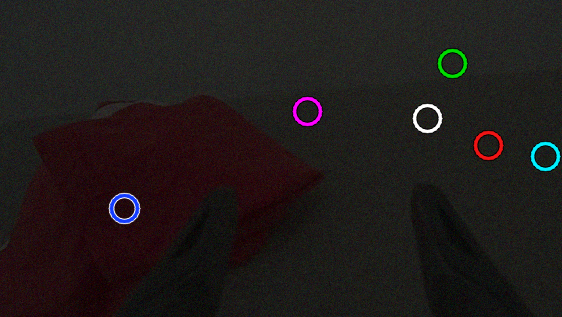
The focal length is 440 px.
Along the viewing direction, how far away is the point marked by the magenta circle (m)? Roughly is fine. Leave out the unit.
0.41
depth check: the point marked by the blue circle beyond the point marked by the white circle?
Nope.
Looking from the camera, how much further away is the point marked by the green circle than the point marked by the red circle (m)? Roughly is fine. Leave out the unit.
0.28
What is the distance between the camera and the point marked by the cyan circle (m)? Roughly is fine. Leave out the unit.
0.26
